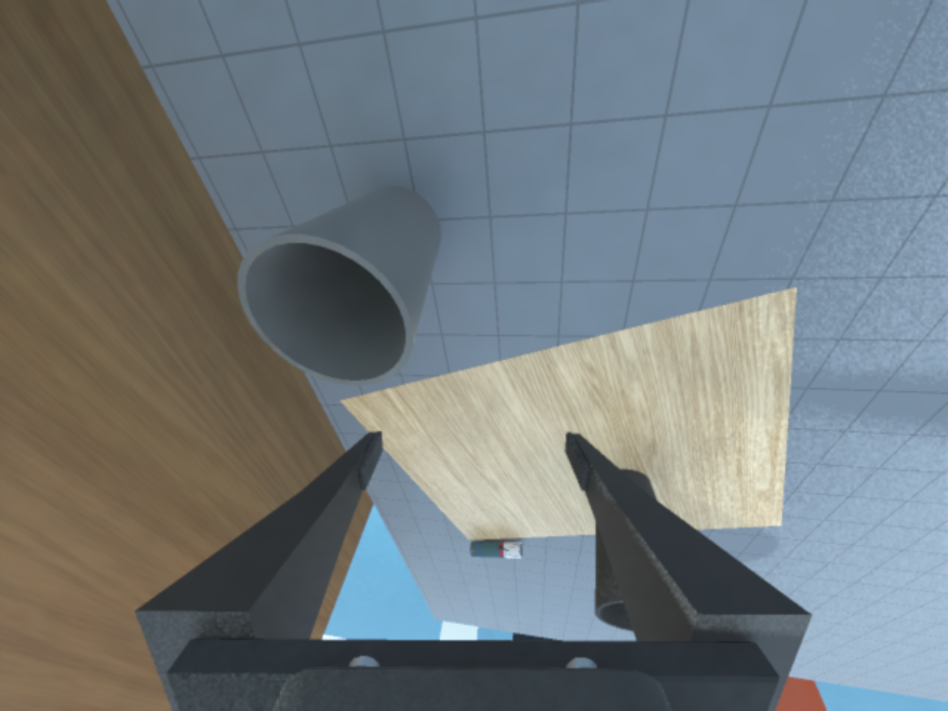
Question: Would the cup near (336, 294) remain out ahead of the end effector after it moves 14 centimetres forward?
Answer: Nope.

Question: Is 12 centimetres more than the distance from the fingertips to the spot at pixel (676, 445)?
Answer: Nope.

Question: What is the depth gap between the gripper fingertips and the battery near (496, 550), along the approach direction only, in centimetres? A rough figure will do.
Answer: 23 centimetres.

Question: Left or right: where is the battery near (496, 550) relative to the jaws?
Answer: Right.

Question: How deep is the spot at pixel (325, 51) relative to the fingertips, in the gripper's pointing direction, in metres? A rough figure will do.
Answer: 0.08 metres.

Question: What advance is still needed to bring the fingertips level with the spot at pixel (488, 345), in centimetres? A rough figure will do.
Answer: 13 centimetres.

